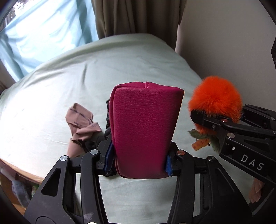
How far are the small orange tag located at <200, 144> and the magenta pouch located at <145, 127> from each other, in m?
0.083 m.
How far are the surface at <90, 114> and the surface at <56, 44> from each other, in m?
0.799 m.
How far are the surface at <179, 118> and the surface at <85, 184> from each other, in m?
0.228 m.
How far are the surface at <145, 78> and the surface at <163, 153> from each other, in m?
0.273 m.
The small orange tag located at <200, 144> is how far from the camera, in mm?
109 mm.
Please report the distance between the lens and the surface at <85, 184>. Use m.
0.044 m.
